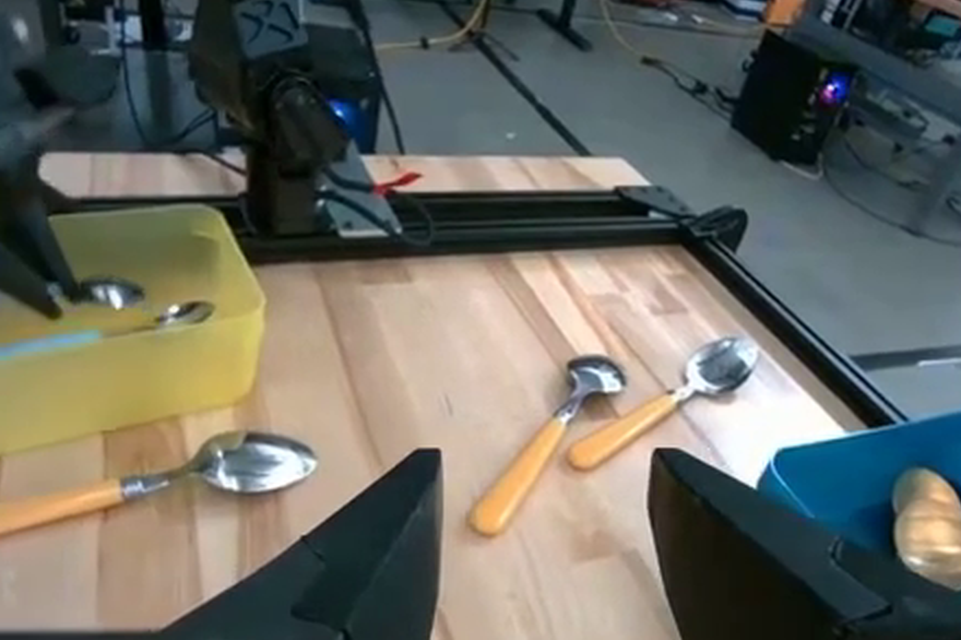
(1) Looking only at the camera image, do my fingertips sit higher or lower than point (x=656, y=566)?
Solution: higher
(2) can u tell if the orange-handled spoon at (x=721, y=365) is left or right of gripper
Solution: right
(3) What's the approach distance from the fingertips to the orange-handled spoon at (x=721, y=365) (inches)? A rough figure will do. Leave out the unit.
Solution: 15
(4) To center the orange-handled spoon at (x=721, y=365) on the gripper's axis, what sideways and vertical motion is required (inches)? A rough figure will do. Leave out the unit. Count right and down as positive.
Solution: 6, 5
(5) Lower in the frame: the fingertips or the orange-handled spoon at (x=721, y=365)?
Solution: the fingertips
